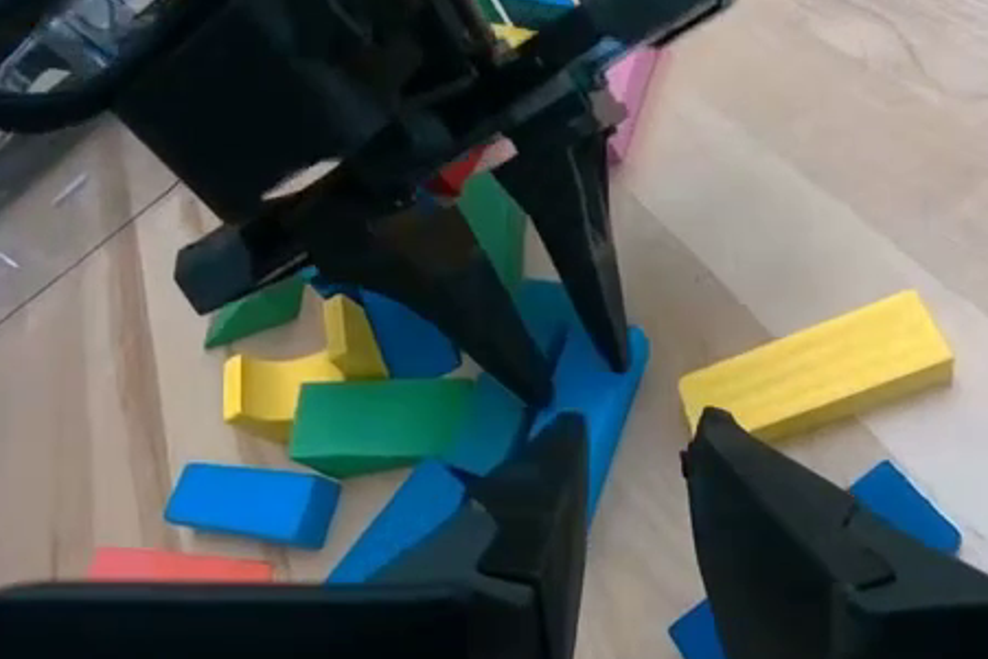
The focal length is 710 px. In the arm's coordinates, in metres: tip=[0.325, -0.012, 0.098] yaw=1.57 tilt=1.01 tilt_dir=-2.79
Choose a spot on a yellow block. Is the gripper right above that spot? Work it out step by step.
Yellow block: at (872, 355)
Spot straight below the gripper: (809, 568)
Gap right in the image ≈ 0.029 m
Gap up in the image ≈ 0.050 m
Image right, in the arm's axes = (cos(yaw), sin(yaw)) = (cos(1.57), sin(1.57)) = (0.001, 1.000)
Image up, in the arm's axes = (-sin(yaw), cos(yaw)) = (-1.000, 0.001)
Move = gap right · image right + gap up · image up = 0.029 · (0.001, 1.000) + 0.050 · (-1.000, 0.001) = (-0.050, 0.029) m
Target = tip + move = (0.325, -0.012) + (-0.050, 0.029) = (0.275, 0.017) m
Distance to move = √((-0.050)² + 0.029²) = 0.058 m
Lined up (within 0.02 m)? 0.058 ≥ 0.02, so no
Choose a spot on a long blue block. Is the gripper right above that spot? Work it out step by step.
Long blue block: at (883, 489)
Spot straight below the gripper: (809, 568)
Gap right in the image ≈ 0.024 m
Gap up in the image ≈ 0.013 m
Image right, in the arm's axes = (cos(yaw), sin(yaw)) = (cos(1.57), sin(1.57)) = (0.001, 1.000)
Image up, in the arm's axes = (-sin(yaw), cos(yaw)) = (-1.000, 0.001)
Move = gap right · image right + gap up · image up = 0.024 · (0.001, 1.000) + 0.013 · (-1.000, 0.001) = (-0.013, 0.024) m
Target = tip + move = (0.325, -0.012) + (-0.013, 0.024) = (0.312, 0.012) m
Distance to move = √((-0.013)² + 0.024²) = 0.027 m
Lined up (within 0.02 m)? 0.027 ≥ 0.02, so no
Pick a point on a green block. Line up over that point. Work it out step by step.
Green block: at (371, 428)
Spot straight below the gripper: (809, 568)
Gap right in the image ≈ -0.140 m
Gap up in the image ≈ 0.058 m
Image right, in the arm's axes = (cos(yaw), sin(yaw)) = (cos(1.57), sin(1.57)) = (0.001, 1.000)
Image up, in the arm's axes = (-sin(yaw), cos(yaw)) = (-1.000, 0.001)
Move = gap right · image right + gap up · image up = -0.140 · (0.001, 1.000) + 0.058 · (-1.000, 0.001) = (-0.058, -0.140) m
Target = tip + move = (0.325, -0.012) + (-0.058, -0.140) = (0.267, -0.152) m
Distance to move = √((-0.058)² + (-0.140)²) = 0.152 m
Lined up before moving (within 0.02 m)? 0.152 ≥ 0.02, so no
